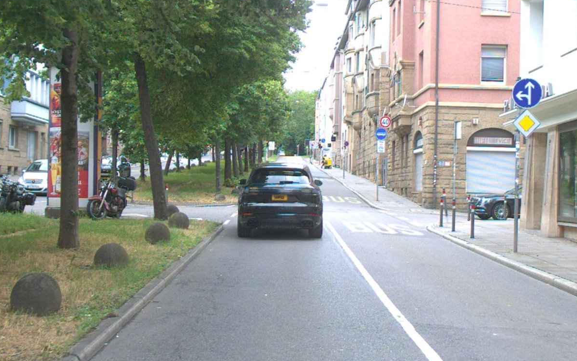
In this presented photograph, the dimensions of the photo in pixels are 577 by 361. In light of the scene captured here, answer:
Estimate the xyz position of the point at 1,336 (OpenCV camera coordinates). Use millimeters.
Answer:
(-2425, 1250, 6663)

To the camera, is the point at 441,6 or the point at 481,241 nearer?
the point at 481,241

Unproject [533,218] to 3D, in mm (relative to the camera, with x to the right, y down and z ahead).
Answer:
(6597, 972, 20894)

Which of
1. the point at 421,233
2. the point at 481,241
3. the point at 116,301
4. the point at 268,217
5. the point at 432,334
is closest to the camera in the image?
the point at 432,334

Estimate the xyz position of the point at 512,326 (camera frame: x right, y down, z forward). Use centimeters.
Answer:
(232, 145, 807)

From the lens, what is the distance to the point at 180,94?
2093 centimetres

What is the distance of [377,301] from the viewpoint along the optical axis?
941cm

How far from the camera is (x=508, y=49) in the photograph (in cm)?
3661

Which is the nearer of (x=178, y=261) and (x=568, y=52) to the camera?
(x=178, y=261)

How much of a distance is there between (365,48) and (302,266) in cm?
5622

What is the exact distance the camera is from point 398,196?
143ft

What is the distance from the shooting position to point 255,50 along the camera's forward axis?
19.8 metres

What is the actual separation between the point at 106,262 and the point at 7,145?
43.6 meters

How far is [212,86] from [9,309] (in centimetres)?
1417

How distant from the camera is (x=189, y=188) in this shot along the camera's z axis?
1606 inches

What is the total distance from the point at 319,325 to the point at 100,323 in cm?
213

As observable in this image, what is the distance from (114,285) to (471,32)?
1190 inches

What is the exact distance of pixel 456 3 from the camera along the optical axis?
1442 inches

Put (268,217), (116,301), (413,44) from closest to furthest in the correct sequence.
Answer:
1. (116,301)
2. (268,217)
3. (413,44)

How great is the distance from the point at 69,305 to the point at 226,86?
578 inches

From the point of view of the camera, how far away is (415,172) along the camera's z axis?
1606 inches

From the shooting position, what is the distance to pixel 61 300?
7.77 meters

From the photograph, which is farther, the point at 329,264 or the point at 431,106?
the point at 431,106
